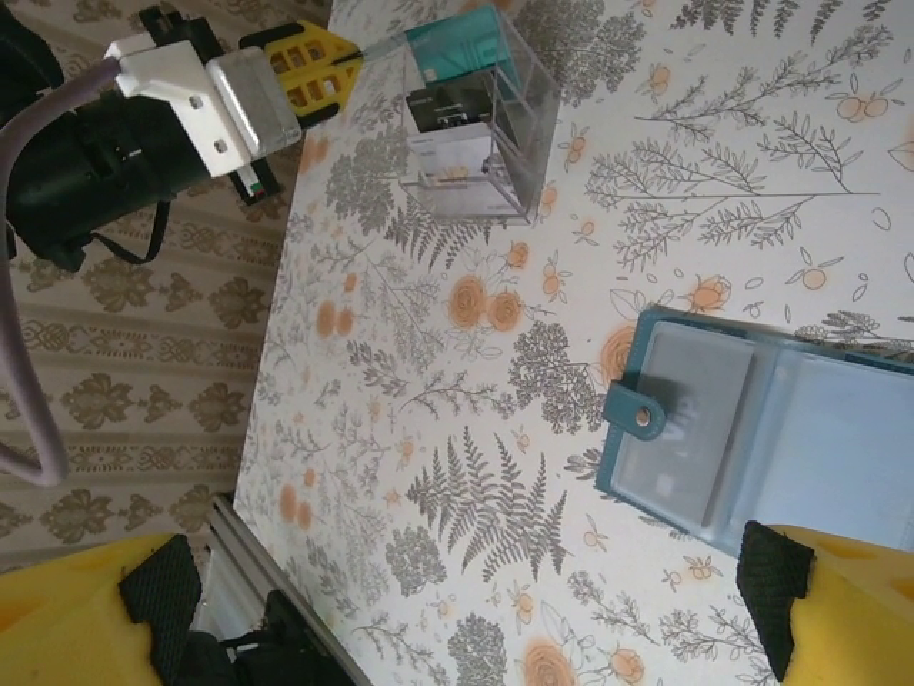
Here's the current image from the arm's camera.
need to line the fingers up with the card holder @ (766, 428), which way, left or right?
Right

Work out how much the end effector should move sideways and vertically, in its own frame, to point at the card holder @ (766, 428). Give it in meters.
Right 0.137 meters, then down 0.068 meters

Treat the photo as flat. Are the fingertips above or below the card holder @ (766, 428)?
Below

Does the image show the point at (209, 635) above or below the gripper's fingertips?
Below

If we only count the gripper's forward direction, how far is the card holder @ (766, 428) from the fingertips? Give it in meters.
0.138 meters

